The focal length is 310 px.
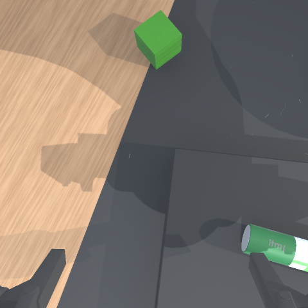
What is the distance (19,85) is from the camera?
0.257 metres

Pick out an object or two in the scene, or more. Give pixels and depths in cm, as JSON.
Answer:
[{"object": "box", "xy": [296, 209], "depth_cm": 20.1}, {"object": "battery", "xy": [302, 254], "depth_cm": 17.9}, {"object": "cube", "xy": [158, 39], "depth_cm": 22.8}]

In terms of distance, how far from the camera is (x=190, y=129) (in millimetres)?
241

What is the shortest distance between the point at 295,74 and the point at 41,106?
0.681ft

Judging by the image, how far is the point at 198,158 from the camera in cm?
21.0

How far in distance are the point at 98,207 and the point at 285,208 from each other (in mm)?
134

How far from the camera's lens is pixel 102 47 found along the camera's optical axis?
25.8 centimetres

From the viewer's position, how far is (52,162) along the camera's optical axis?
244mm

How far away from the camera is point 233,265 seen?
19.7cm

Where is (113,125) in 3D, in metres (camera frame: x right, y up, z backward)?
(-0.033, 0.023, -0.246)

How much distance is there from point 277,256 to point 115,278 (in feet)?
0.380

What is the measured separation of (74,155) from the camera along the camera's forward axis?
0.801ft

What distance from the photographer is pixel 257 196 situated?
20.3cm

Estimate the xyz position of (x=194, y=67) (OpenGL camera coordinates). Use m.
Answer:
(0.033, 0.071, -0.250)

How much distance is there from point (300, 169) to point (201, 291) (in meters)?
0.104
